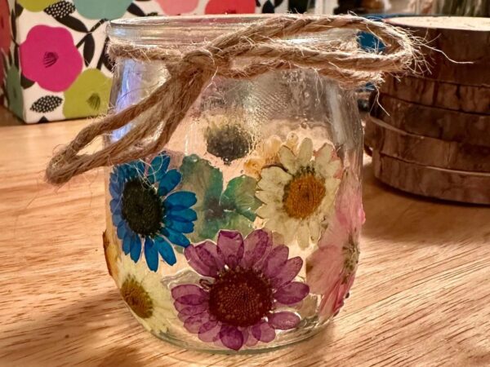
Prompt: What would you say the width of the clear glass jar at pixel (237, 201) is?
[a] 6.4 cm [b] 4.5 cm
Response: a

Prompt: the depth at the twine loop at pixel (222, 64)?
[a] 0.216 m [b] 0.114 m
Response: a

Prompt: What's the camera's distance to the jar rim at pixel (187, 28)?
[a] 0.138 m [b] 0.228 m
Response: b

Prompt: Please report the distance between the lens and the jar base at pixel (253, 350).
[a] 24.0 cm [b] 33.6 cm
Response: a

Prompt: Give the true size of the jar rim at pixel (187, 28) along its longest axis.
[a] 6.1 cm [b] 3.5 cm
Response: a

